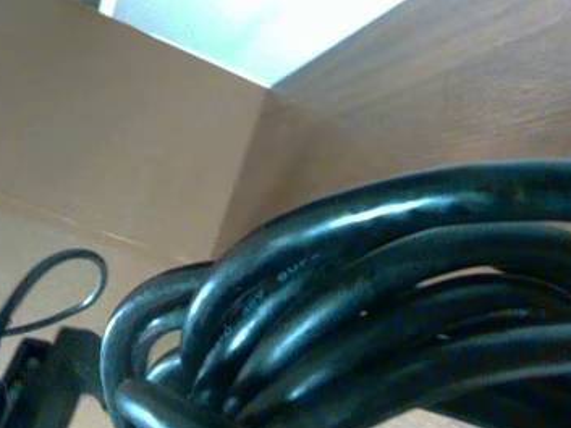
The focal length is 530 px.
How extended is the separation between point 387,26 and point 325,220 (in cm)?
72.3

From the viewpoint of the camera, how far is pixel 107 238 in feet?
3.201

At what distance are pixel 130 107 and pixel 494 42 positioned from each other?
2.271ft

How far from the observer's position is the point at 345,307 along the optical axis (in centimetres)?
7.5

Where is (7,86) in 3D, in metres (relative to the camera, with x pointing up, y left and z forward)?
(0.237, 0.516, 0.919)

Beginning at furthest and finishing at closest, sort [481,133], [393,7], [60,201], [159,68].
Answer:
[159,68] > [60,201] > [393,7] > [481,133]

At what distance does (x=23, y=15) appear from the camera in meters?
0.937

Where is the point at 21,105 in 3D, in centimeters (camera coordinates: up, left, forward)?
(20.2, 49.1, 92.6)

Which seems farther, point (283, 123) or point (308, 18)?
point (283, 123)

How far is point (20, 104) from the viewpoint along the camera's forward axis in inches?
36.42

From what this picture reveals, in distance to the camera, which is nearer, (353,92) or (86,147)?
(353,92)

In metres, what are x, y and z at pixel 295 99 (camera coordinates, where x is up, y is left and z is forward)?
(0.207, -0.015, 0.953)

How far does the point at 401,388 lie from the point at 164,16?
3.203 ft

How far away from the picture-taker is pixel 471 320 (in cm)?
7.7

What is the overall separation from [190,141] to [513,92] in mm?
684

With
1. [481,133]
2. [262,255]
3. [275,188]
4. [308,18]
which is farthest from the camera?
[275,188]

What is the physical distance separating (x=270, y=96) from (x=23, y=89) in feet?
1.575

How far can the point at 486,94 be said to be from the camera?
0.507 meters

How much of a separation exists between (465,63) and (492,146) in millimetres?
122

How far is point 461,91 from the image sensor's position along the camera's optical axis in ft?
1.773

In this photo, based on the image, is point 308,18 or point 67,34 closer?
point 308,18

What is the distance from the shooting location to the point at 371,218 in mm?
72

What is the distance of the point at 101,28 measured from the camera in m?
0.986
